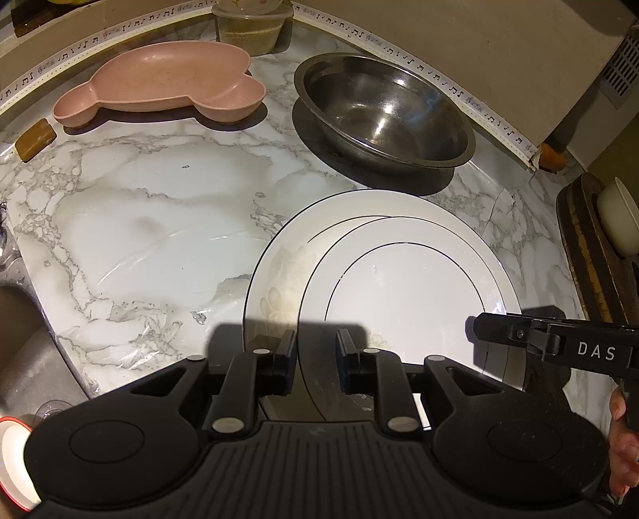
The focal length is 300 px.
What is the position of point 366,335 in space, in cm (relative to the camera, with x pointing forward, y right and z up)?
(17.5, 2.9, -4.0)

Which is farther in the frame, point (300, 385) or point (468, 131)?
point (468, 131)

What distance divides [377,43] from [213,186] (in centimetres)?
28.8

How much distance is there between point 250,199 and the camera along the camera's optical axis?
22.8cm

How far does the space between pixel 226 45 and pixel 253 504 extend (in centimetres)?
41.7

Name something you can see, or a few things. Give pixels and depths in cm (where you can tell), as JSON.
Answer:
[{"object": "lidded container", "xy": [251, 28], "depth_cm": 29.3}, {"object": "pale bowl", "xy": [618, 220]}, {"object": "steel bowl", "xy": [383, 116], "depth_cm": 31.3}, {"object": "larger white plate", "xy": [276, 272], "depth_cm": 16.7}, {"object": "sink", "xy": [24, 359]}, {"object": "wooden board", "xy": [590, 248]}]

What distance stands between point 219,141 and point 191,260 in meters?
0.124

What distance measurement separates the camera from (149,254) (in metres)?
0.190

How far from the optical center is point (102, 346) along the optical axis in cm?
15.5

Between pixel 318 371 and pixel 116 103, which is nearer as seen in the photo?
pixel 318 371

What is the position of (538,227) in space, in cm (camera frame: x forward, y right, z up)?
(31.7, 29.3, 5.4)

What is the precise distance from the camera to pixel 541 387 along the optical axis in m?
0.213

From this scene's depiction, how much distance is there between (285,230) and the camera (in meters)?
0.175

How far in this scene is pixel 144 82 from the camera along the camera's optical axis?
10.53 inches

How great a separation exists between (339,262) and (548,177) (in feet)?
1.583

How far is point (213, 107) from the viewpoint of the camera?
8.88 inches

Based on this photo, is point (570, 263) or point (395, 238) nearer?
point (395, 238)

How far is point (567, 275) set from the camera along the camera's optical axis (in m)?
0.296
